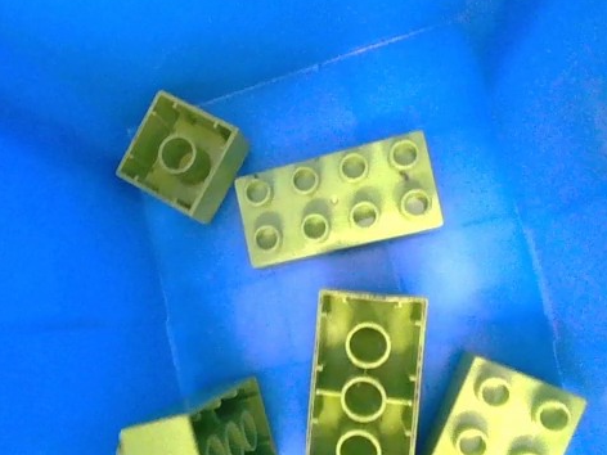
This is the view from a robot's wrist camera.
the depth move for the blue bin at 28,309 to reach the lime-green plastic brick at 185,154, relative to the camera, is farther
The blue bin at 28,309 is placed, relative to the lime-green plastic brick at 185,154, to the left in this shot.
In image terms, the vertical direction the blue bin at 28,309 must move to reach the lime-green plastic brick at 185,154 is up.
